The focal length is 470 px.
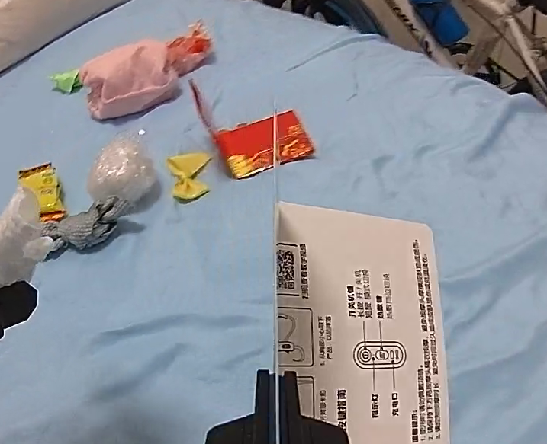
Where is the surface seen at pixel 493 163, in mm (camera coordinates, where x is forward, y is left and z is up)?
(455, -231, 66)

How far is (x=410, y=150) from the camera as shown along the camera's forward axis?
18.86 inches

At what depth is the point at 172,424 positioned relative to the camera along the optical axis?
0.30 m

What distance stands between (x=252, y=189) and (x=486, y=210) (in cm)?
22.5

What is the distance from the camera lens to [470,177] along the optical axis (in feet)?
1.45

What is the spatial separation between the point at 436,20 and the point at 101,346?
0.90 m

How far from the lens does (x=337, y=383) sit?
0.14 m

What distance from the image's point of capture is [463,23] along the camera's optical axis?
884 mm

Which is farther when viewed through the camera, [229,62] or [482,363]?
[229,62]

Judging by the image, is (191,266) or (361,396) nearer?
(361,396)

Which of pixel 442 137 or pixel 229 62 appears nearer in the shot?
pixel 442 137

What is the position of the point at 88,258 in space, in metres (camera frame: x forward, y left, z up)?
(0.417, 0.174, -0.032)

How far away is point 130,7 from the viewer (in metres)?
0.90

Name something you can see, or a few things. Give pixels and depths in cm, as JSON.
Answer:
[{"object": "folded paper leaflet", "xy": [365, 327], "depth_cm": 15.0}]

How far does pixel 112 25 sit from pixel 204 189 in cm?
57.6

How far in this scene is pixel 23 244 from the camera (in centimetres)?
15.6

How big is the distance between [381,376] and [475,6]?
2.937ft

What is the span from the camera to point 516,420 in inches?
10.74
